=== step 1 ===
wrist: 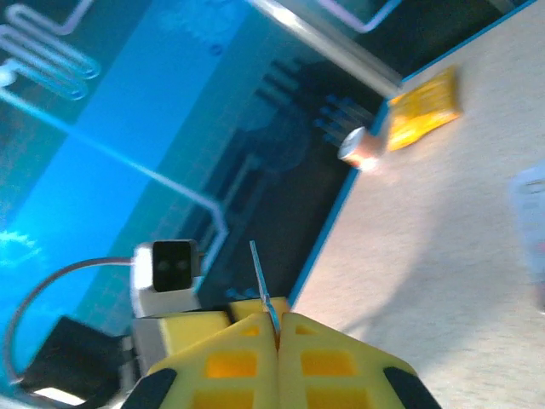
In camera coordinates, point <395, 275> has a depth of 47.6 centimetres.
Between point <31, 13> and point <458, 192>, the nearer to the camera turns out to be point <458, 192>.
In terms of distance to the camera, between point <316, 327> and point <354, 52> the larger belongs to point <354, 52>.
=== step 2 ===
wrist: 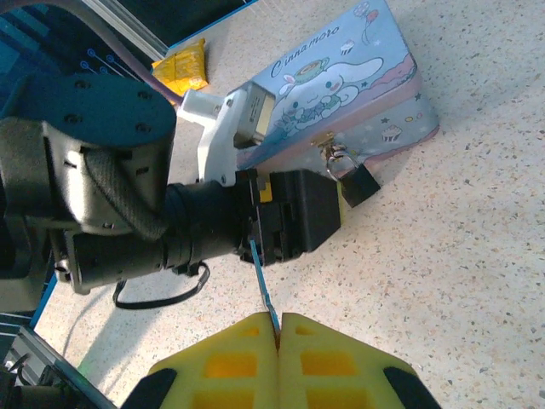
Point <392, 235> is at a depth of 27.6 centimetres.
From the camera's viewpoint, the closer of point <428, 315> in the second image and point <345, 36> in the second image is point <428, 315> in the second image.
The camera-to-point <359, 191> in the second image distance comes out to 29.1 centimetres.
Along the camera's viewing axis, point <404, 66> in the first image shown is 82.2 centimetres out.
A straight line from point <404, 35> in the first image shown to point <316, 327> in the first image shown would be 81.9 centimetres long.
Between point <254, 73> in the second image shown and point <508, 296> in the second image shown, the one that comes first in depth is point <508, 296> in the second image shown.
